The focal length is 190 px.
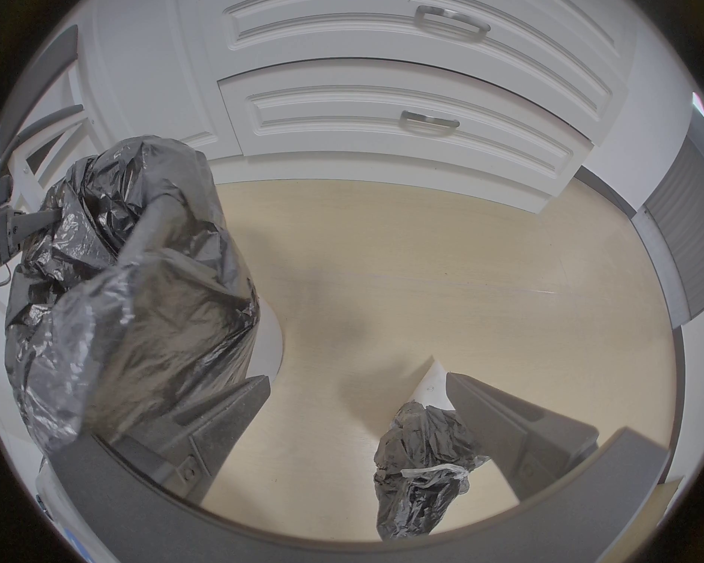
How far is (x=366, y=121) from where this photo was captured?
0.978ft

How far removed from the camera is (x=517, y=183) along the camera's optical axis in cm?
34.3

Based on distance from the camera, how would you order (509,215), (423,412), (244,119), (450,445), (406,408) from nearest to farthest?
(450,445)
(423,412)
(406,408)
(244,119)
(509,215)

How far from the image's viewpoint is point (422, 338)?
0.880 ft

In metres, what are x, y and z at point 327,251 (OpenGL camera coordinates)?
(-0.043, 0.052, -0.339)

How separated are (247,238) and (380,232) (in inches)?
10.45

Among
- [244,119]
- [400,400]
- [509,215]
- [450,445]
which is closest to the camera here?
[450,445]

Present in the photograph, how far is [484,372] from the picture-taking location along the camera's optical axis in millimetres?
239

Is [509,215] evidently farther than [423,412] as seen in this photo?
Yes

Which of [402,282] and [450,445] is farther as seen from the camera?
[402,282]

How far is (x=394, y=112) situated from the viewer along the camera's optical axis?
273 millimetres

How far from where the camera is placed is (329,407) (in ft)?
0.74

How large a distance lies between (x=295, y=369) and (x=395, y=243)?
26.7 cm

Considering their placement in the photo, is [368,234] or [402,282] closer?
[402,282]

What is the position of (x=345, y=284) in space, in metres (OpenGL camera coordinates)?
(-0.011, -0.004, -0.310)

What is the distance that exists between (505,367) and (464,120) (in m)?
0.43

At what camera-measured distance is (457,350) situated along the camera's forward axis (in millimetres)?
258

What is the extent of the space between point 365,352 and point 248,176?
0.50 meters

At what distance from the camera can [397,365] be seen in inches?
9.89

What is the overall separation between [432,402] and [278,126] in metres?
0.52

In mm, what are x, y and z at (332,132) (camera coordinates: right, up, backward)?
(-39, 291, -321)

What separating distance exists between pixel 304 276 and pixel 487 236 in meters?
0.38

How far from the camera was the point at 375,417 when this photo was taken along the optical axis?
0.22m
